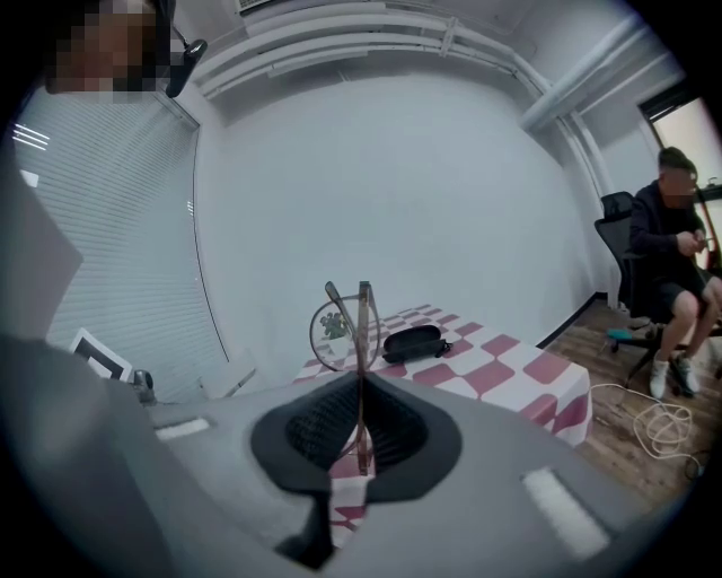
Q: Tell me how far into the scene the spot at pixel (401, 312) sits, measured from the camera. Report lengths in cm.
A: It's 93.1 centimeters away.
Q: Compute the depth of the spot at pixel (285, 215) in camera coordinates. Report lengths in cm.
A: Somewhere near 91.0 centimeters.
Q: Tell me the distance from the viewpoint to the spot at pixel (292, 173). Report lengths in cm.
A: Roughly 89.6 centimeters from the viewpoint.
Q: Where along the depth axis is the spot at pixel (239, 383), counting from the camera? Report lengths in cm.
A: Maybe 63.7 centimeters.
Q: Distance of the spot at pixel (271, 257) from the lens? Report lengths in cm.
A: I'd estimate 92.0 centimeters.
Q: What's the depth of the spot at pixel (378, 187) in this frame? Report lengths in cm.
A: Looks like 91.0 centimeters.
